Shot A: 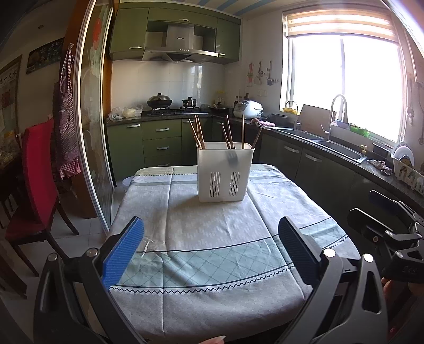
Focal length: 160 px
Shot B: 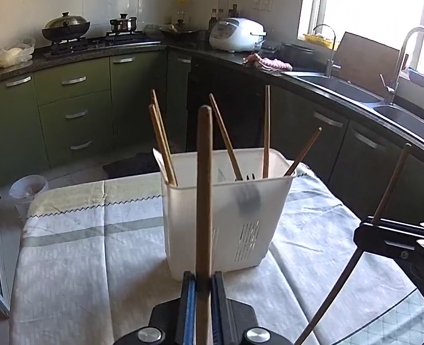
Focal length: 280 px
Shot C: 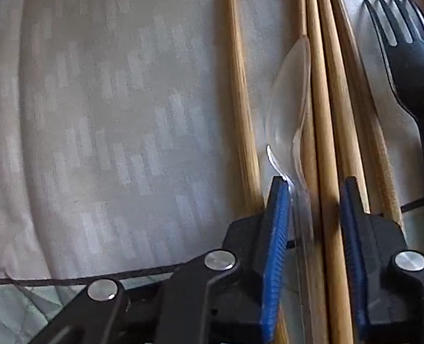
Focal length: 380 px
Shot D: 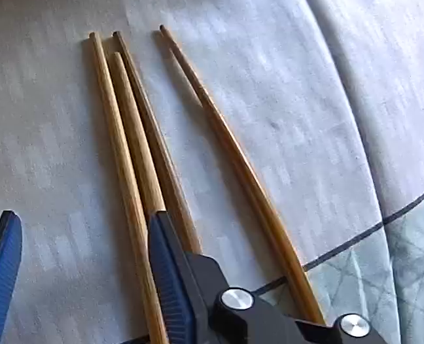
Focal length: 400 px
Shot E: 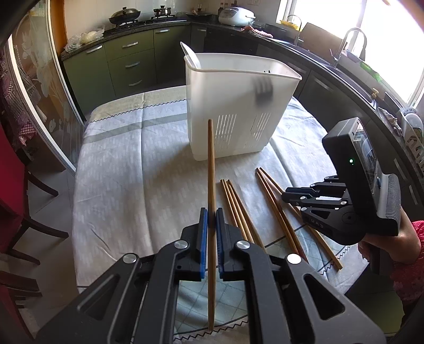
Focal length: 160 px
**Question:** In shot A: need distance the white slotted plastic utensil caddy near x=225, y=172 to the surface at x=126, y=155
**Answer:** ~161.3cm

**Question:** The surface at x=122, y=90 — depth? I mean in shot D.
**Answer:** Somewhere near 14.6cm.

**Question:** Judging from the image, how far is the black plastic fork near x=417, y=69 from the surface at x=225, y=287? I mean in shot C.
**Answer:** My estimate is 10.2cm.

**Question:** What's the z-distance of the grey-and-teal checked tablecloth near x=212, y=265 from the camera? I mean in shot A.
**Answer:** 27.1cm.

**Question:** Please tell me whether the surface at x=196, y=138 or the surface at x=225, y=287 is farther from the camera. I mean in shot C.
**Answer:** The surface at x=196, y=138 is farther.

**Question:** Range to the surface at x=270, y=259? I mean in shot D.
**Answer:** It's about 15.6cm away.

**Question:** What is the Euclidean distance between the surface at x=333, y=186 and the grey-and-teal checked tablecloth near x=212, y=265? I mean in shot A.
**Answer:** Roughly 87.8cm in a straight line.

